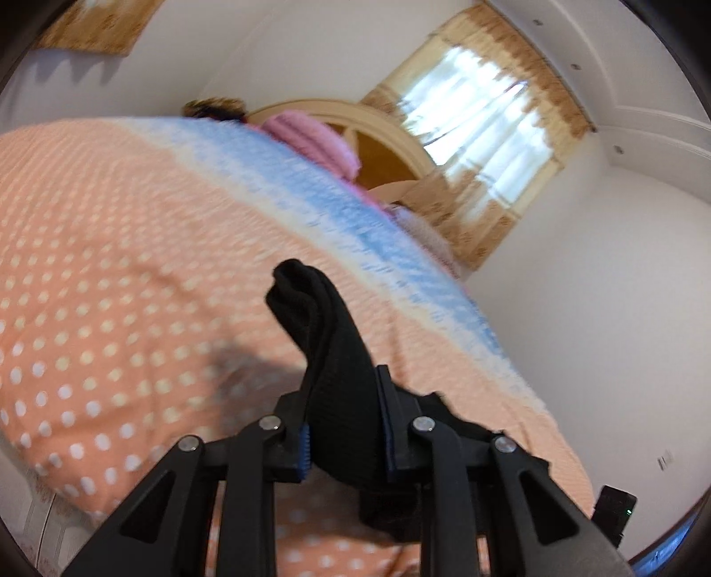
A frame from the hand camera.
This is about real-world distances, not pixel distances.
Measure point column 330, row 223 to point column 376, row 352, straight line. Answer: 0.40 meters
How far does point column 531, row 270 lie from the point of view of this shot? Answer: 2.09 meters
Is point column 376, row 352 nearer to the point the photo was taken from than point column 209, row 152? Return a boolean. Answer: true
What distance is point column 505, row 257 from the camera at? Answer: 2.12 meters
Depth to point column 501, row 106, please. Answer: 1.44 meters
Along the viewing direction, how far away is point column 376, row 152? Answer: 1.72 meters
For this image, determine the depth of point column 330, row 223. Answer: 0.65 meters
